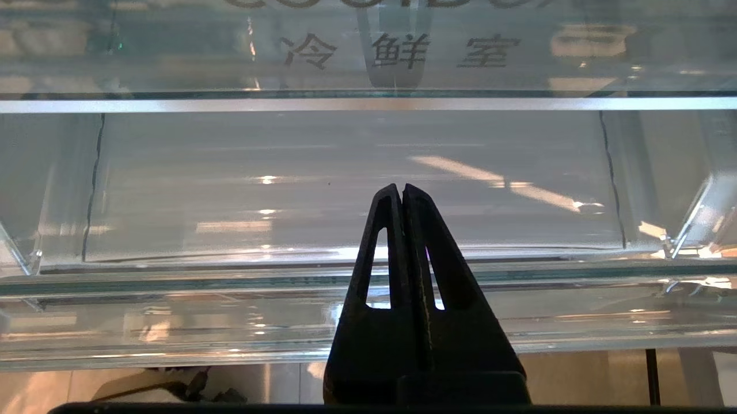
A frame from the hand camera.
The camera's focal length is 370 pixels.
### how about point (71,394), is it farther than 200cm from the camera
No.

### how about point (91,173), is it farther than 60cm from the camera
No.

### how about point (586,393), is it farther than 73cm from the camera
Yes.

